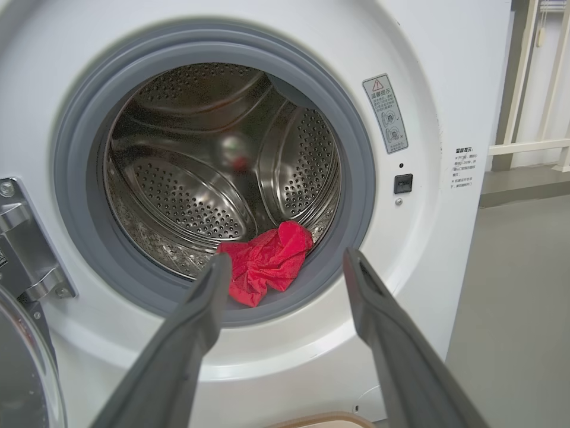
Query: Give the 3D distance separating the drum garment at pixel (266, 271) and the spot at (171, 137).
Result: 13.2 inches.
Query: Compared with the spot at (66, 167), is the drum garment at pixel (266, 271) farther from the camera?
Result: Yes.
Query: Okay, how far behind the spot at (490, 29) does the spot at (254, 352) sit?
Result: 5.5 inches.
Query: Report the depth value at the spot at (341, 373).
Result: 16.1 inches.
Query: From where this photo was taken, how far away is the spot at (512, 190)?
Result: 45.7 inches.
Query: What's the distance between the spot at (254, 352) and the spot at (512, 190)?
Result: 51.1 inches.
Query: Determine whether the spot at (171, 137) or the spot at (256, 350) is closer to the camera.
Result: The spot at (256, 350).
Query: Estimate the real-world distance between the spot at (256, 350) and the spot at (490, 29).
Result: 17.6 inches.
